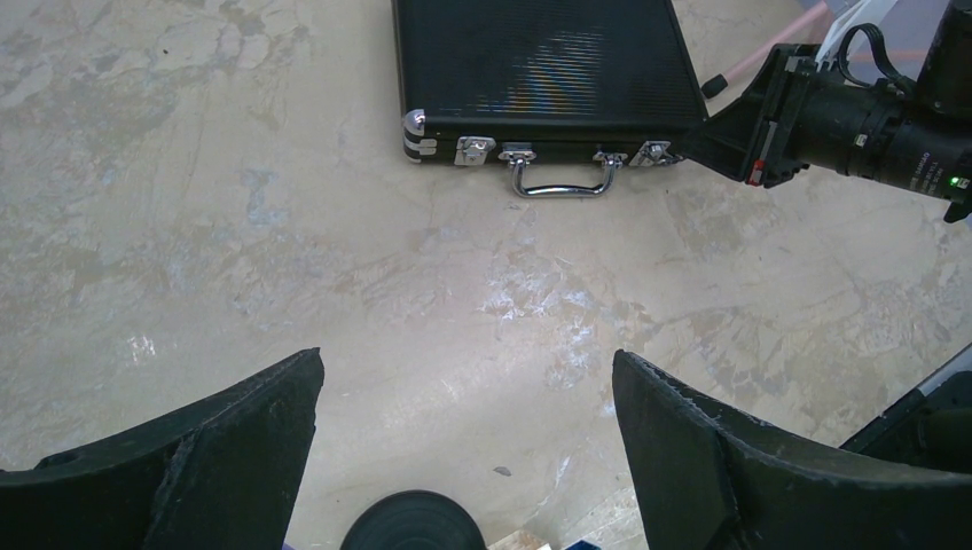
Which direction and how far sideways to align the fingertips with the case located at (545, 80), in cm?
5.6 right
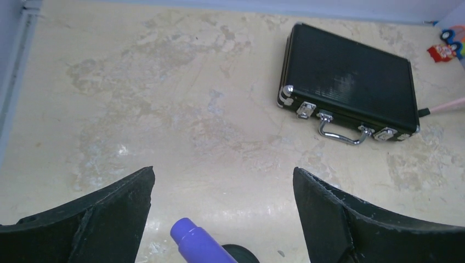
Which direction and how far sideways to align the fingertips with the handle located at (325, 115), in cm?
19.1 right
